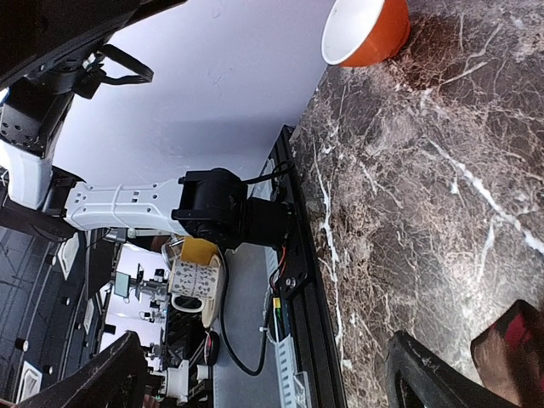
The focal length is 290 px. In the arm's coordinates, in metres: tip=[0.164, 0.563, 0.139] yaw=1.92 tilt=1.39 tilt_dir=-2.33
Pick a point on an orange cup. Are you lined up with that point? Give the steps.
Orange cup: pixel (348, 34)
Where the gripper would land if lowered straight down: (463, 339)
Error right in the picture: about 0.032 m (as if seen from straight overhead; perspective puts the point's pixel left of the landing spot)
Error up in the picture: about 0.294 m
Picture right, in the arm's axes = (cos(yaw), sin(yaw)) = (cos(1.92), sin(1.92)) = (-0.342, 0.940)
Picture up, in the arm's axes = (-sin(yaw), cos(yaw)) = (-0.940, -0.342)
Move = error right * picture right + error up * picture up = 0.032 * (-0.342, 0.940) + 0.294 * (-0.940, -0.342) = (-0.287, -0.070) m
New position = tip + move = (0.164, 0.563) + (-0.287, -0.070) = (-0.123, 0.493) m
Length of the move = sqrt((-0.287)^2 + (-0.070)^2) = 0.295 m
Lined up (within 0.02 m)? 0.295 >= 0.02, so no
